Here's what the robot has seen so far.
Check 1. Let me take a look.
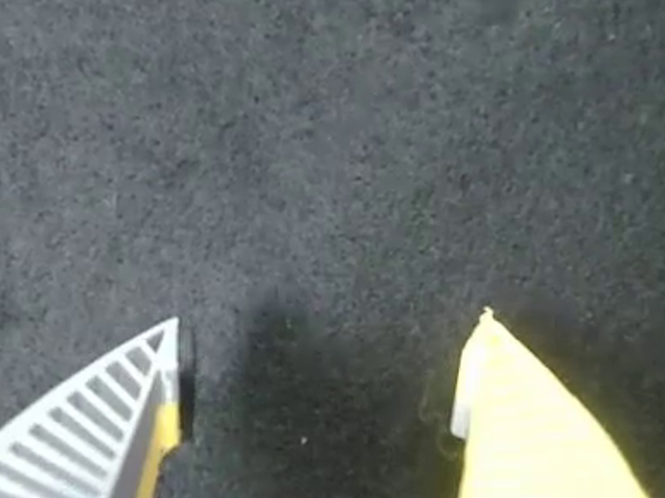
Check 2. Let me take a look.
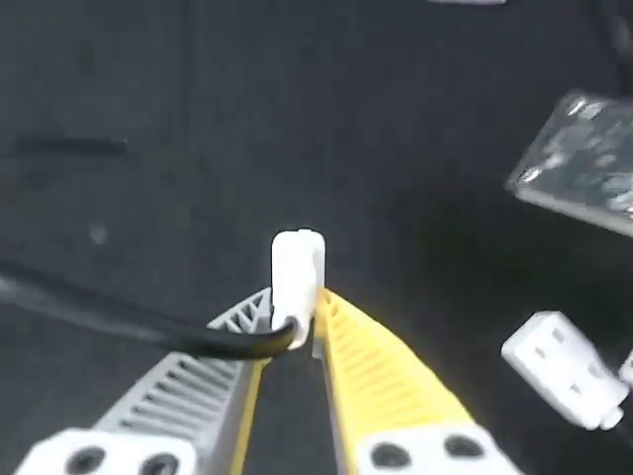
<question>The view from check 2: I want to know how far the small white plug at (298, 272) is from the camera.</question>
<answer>11.9cm</answer>
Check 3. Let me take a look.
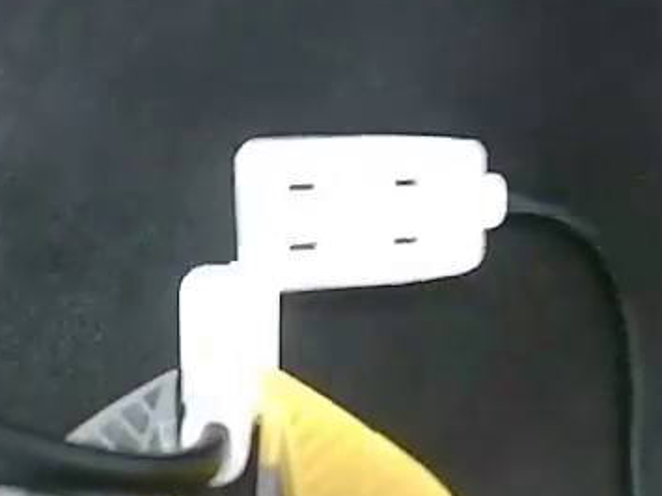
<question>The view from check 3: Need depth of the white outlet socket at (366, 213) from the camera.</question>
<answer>17.0cm</answer>
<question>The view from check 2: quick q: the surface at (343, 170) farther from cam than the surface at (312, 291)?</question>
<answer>yes</answer>
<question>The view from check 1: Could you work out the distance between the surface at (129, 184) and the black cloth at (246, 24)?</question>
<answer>3.6cm</answer>
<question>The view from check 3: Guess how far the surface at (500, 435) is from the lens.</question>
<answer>21.6cm</answer>
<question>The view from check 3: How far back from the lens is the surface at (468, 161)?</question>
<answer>17.8cm</answer>
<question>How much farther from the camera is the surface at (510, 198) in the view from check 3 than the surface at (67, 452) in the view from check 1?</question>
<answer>10.6cm</answer>
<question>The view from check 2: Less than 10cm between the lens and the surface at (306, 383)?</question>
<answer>no</answer>
